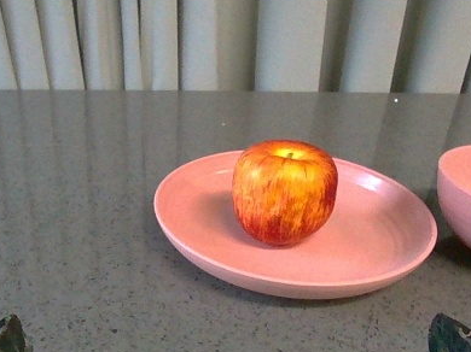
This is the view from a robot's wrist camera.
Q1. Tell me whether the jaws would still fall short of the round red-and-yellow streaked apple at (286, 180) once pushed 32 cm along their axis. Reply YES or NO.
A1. NO

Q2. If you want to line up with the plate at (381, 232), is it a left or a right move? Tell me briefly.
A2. Pretty sure it's right.

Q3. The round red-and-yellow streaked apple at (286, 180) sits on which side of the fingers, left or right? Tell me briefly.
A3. I'd say right.

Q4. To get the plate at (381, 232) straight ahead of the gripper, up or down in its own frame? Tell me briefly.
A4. It's down in the gripper's frame.

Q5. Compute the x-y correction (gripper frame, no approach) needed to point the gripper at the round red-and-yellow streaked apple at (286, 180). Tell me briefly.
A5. The gripper should go 6.0 cm right and 5.6 cm down.

